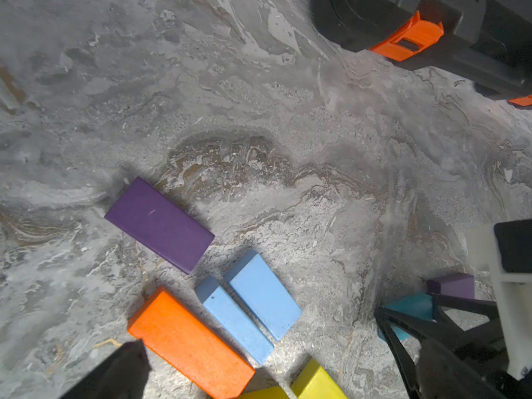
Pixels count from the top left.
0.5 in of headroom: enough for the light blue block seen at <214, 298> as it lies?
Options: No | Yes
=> No
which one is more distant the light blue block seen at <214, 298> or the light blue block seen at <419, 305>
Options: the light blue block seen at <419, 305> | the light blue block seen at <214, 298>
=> the light blue block seen at <419, 305>
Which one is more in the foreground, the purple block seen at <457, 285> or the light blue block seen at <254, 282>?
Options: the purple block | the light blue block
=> the light blue block
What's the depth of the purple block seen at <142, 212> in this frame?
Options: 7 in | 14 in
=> 7 in
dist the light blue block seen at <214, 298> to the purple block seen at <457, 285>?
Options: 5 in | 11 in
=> 11 in
